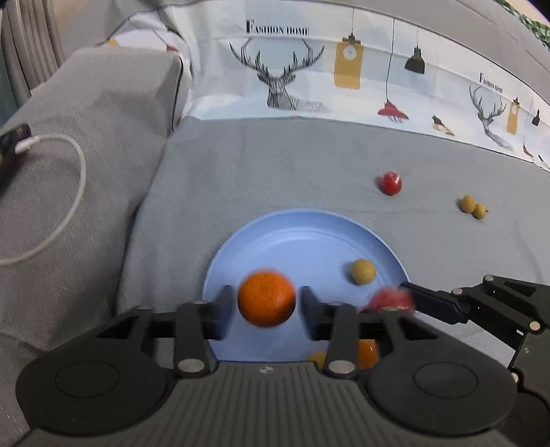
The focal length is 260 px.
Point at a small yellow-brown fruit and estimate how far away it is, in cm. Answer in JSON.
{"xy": [363, 270], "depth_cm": 23.6}
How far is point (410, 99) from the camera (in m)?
0.482
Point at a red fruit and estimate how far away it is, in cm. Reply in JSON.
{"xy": [390, 183], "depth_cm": 32.8}
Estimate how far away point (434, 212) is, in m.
0.319
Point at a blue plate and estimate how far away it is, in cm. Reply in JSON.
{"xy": [312, 246], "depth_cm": 26.4}
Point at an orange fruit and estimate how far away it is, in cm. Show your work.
Pixel: (266, 294)
Edge pixels: (266, 270), (266, 327)
Apparent size = 327 - 270 = 57 px
Physical size ≈ 3.1 cm
Depth = focal length · physical size / apparent size = 260 · 3.1 / 57 = 14.1 cm
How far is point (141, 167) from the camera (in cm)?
25.1
